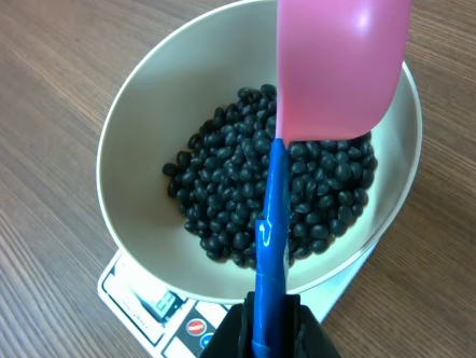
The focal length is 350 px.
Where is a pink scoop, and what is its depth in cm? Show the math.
Pixel: (341, 36)
Edges: (278, 72), (400, 72)
Size in the image = 400 − 278 = 122 px
Actual size ≈ 3.8 cm
Distance from the camera = focal length × actual size / size in the image = 350 × 3.8 / 122 = 10.9 cm
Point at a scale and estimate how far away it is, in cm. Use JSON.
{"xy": [171, 321], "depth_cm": 24.2}
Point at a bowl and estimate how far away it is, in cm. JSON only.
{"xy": [214, 58], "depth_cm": 22.8}
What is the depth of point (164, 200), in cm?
22.7
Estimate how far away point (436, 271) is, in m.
0.23
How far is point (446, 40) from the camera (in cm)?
27.2
